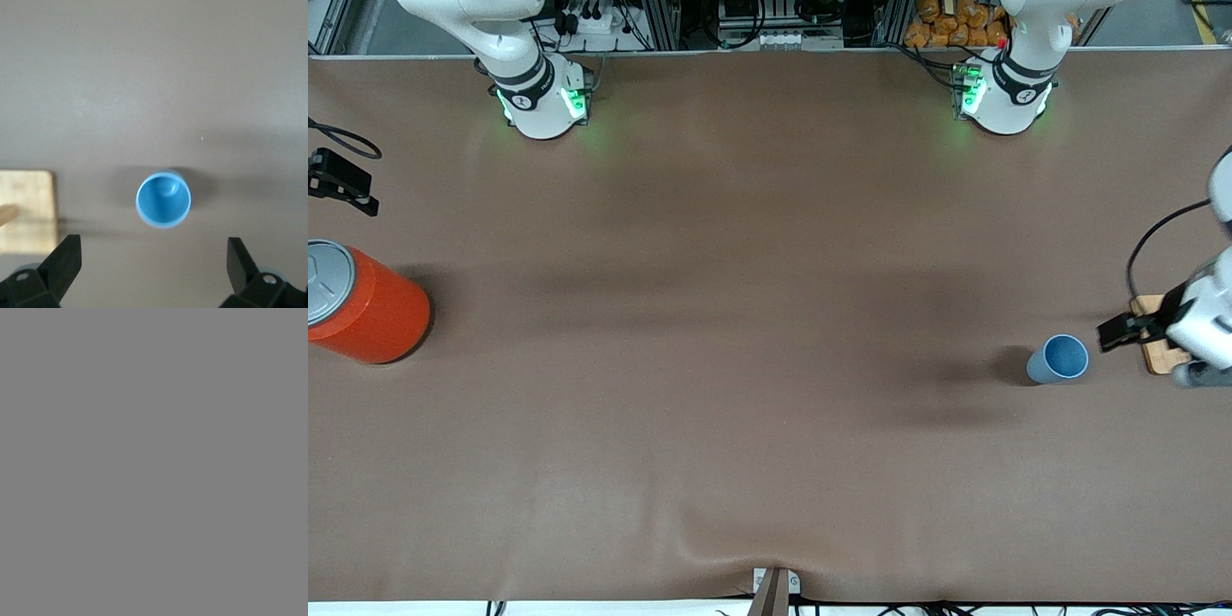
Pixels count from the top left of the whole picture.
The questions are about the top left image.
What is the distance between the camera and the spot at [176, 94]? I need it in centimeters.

43.1 centimeters

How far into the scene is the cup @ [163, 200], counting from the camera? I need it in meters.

0.442 meters

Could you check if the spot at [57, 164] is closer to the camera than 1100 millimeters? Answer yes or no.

Yes

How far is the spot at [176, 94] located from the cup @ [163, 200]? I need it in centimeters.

18.6 centimeters

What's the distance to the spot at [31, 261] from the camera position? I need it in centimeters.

49.3 centimeters

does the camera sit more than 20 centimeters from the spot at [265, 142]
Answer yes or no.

Yes

